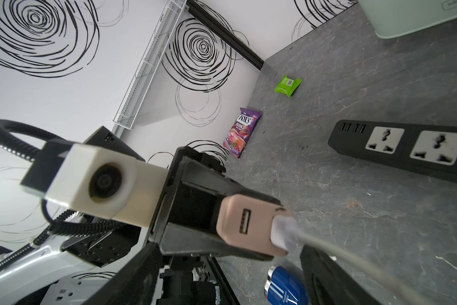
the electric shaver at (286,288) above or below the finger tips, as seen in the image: below
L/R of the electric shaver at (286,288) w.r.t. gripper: right
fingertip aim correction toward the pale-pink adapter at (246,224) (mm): 7 to the right; 12 up
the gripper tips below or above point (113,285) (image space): above
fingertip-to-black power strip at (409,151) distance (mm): 247
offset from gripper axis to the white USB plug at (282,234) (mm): 27 to the right; 8 up
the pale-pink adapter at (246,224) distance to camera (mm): 95
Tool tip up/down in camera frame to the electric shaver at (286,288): down
